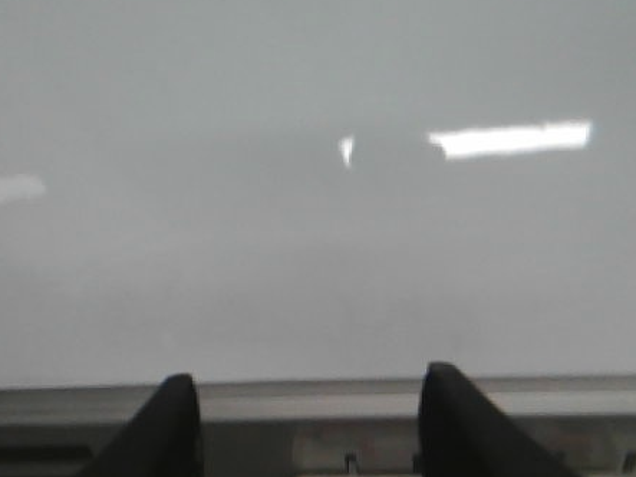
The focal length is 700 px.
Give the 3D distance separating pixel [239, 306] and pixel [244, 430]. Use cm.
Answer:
6.0 cm
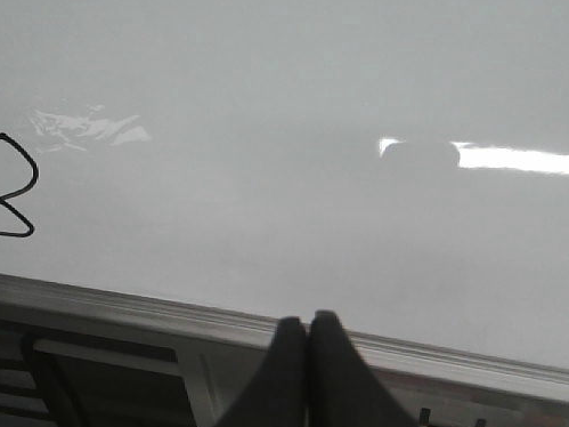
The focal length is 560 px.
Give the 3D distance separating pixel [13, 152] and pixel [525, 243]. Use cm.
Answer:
30.9 cm
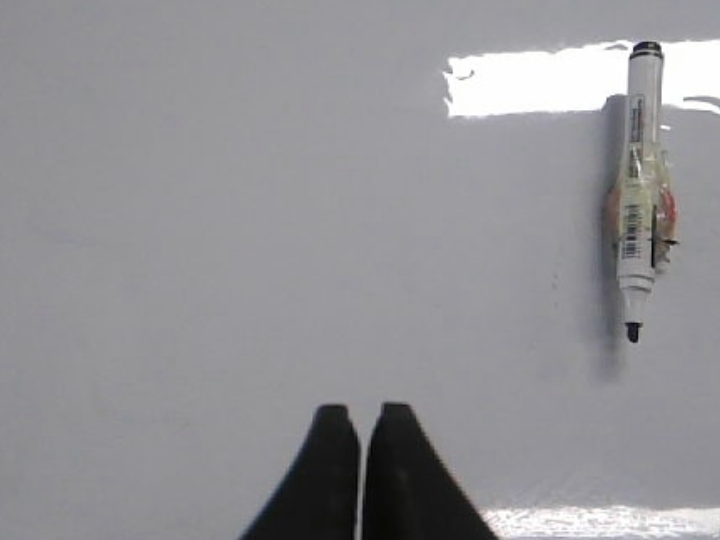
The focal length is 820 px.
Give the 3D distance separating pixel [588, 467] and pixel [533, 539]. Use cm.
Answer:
3.6 cm
